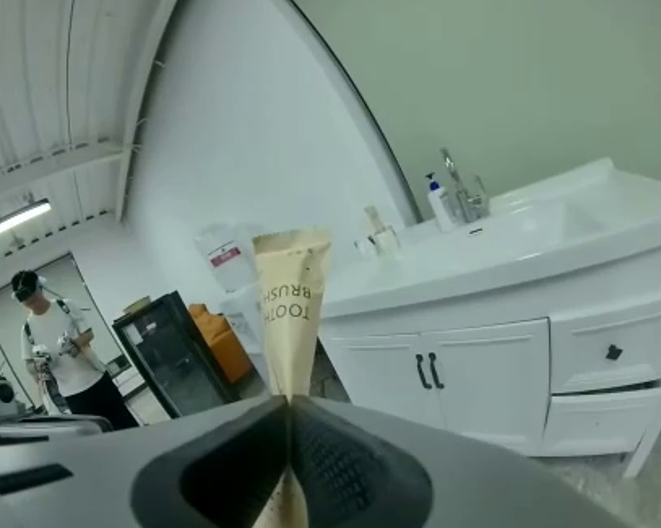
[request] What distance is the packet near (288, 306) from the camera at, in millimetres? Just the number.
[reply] 118
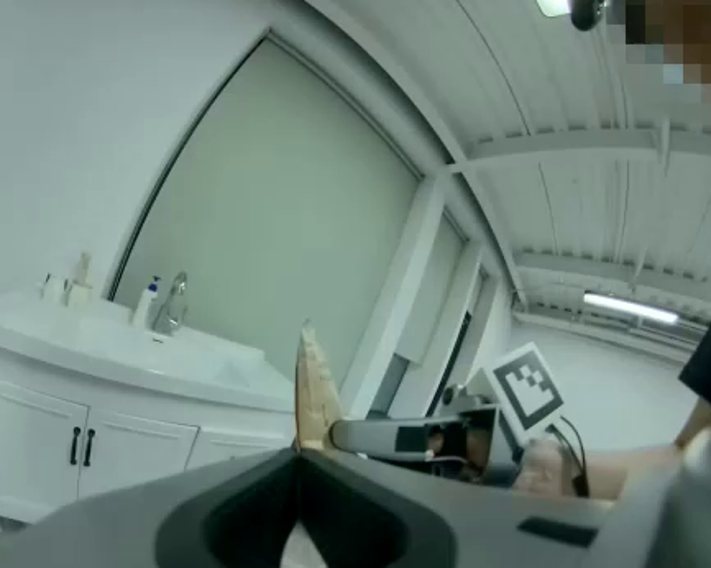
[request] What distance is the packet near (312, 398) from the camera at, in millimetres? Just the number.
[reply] 190
